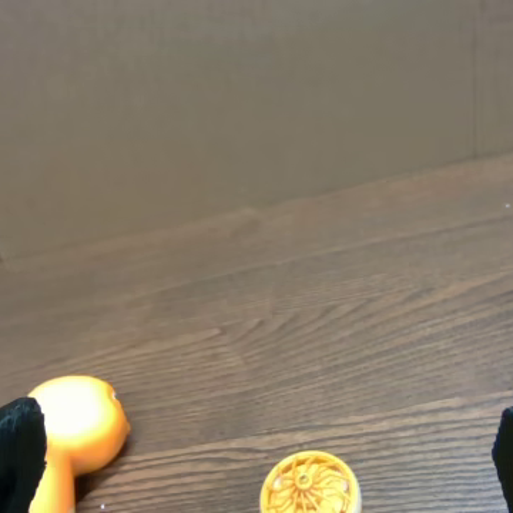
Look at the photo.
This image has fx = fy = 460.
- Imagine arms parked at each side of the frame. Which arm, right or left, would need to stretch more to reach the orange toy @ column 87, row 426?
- Right
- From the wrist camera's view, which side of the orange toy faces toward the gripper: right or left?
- Right
